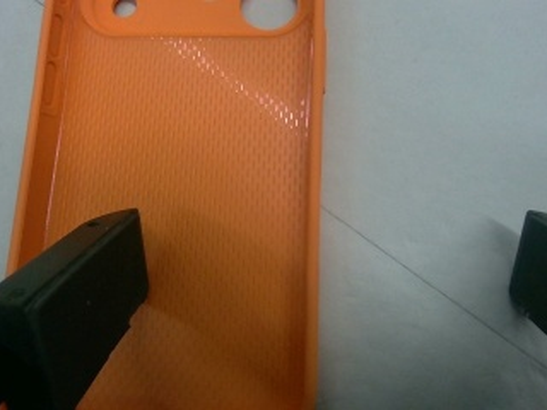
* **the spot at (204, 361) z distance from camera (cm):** 8.6
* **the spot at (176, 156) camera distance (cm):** 9.6
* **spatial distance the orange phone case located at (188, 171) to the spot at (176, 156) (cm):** 0.6
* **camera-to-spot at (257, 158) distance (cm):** 10.1
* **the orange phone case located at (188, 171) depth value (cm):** 9.4
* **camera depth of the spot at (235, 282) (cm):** 8.8
